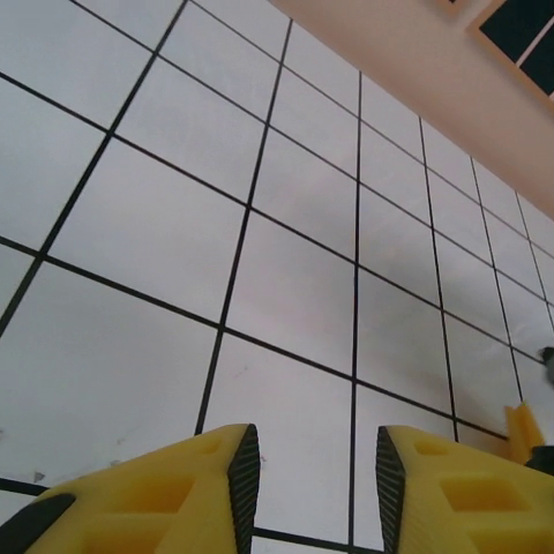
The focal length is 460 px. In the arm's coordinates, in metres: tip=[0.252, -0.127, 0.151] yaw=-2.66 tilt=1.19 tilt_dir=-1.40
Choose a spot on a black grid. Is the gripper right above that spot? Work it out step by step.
Black grid: at (40, 256)
Spot straight below the gripper: (108, 524)
Error right in the picture ≈ -0.061 m
Error up in the picture ≈ 0.112 m
Picture right, in the arm's axes = (cos(yaw), sin(yaw)) = (cos(-2.66), sin(-2.66)) = (-0.886, -0.463)
Picture up, in the arm's axes = (-sin(yaw), cos(yaw)) = (0.463, -0.886)
Move = error right × picture right + error up × picture up = -0.061 × (-0.886, -0.463) + 0.112 × (0.463, -0.886) = (0.106, -0.071) m
Target = tip + move = (0.252, -0.127) + (0.106, -0.071) = (0.358, -0.198) m
Distance to move = √(0.106² + (-0.071)²) = 0.128 m
Lined up (within 0.02 m)? 0.128 ≥ 0.02, so no
